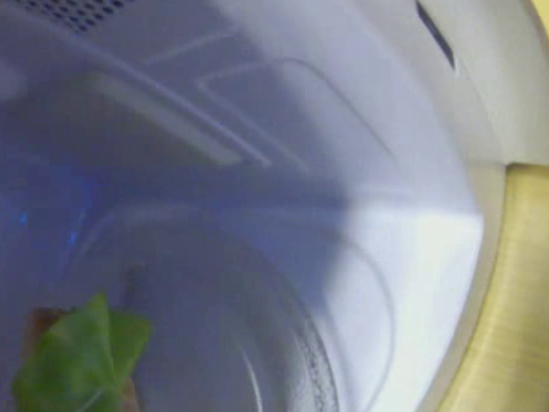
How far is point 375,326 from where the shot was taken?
0.476 feet

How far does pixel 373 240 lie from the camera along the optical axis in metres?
0.158

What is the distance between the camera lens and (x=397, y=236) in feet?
0.500

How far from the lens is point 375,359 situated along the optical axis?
13.9 cm

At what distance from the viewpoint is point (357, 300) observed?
0.152 metres

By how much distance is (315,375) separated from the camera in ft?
0.479

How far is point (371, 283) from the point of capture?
0.500 ft
